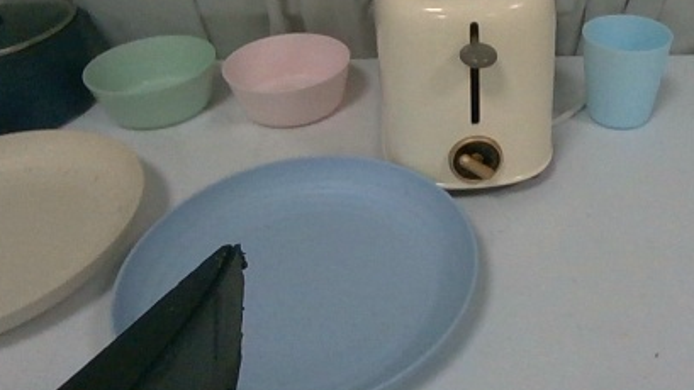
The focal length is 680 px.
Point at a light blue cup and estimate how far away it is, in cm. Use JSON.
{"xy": [637, 63], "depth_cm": 56.0}
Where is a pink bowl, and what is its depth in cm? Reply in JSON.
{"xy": [291, 63], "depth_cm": 67.9}
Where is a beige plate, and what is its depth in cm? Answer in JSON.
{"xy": [7, 221], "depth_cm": 50.4}
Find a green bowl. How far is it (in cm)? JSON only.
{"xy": [128, 72], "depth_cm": 66.0}
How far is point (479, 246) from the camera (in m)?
0.48
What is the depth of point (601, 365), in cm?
39.1
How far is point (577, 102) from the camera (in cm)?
63.9
